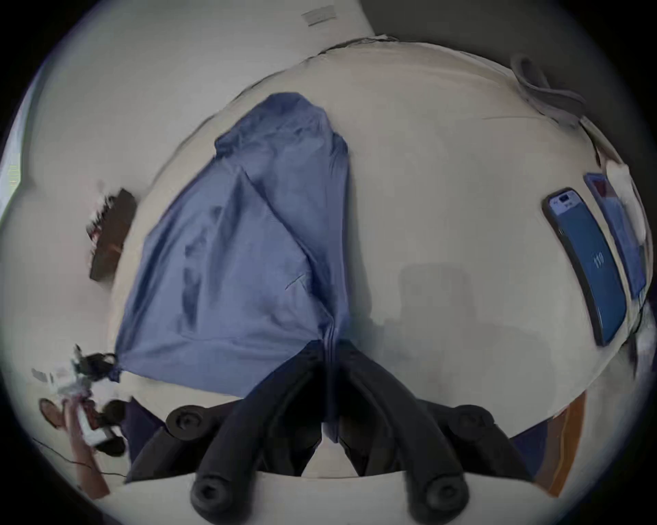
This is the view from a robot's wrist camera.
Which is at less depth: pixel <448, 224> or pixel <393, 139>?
Pixel <448, 224>
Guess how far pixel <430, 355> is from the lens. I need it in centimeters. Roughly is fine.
Approx. 11 centimeters
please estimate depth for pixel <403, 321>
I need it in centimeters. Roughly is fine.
Approx. 13 centimeters
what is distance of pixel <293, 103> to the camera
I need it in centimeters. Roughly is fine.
Approx. 29 centimeters
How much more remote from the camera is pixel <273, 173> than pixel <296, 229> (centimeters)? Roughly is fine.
Approx. 5 centimeters
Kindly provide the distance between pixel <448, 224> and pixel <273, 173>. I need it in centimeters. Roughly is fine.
Approx. 21 centimeters
